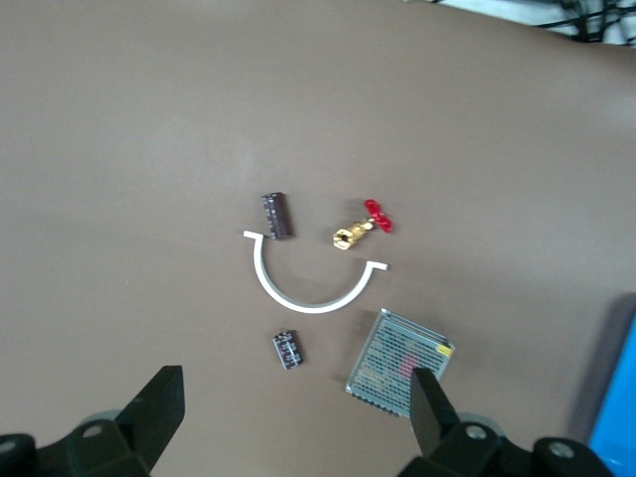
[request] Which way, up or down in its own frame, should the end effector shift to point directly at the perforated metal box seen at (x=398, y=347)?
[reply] Down.
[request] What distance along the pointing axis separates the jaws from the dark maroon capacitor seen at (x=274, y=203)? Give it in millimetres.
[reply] Approx. 361 millimetres.
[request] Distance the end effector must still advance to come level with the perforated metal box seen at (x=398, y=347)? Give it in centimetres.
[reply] Approx. 33.8 centimetres.
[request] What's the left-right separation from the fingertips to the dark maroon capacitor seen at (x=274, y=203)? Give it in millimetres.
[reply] 52 millimetres to the left.
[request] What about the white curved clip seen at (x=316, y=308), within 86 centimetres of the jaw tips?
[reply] Yes.
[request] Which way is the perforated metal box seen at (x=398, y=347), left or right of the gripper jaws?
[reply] Right.
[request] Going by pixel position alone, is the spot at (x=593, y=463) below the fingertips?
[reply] Yes.
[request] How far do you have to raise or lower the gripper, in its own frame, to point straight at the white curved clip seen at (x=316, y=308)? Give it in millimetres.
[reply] 60 millimetres down.
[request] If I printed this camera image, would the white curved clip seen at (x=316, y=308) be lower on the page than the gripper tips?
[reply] No.
